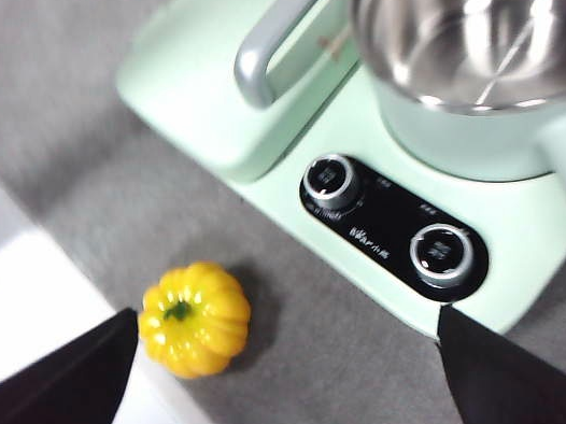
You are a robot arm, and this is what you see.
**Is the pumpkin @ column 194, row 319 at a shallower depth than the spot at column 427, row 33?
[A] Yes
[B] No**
B

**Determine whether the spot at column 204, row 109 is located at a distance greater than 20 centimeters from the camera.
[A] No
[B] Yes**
B

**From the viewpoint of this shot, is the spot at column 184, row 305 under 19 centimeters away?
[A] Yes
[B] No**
B

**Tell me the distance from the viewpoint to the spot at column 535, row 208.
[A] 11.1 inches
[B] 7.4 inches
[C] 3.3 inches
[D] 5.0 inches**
A

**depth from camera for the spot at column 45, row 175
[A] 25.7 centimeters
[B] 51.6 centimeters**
B

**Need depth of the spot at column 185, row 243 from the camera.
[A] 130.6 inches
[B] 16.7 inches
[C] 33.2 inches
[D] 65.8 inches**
B

